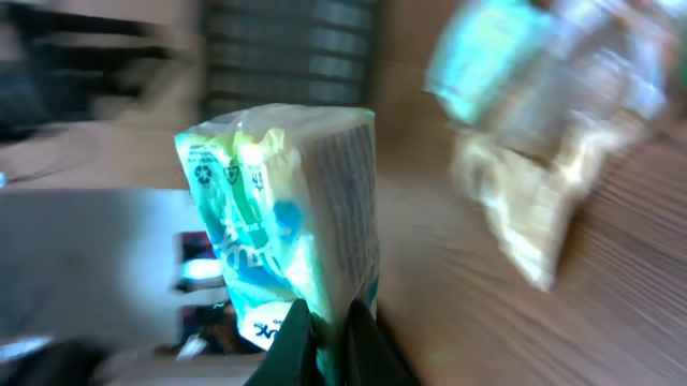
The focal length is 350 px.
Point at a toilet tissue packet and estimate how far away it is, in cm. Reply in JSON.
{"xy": [277, 159], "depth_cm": 7.6}
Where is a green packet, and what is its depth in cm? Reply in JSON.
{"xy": [495, 33], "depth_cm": 29.4}
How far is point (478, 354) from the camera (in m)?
0.341
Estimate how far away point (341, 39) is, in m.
0.516
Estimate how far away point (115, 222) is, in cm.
243.1
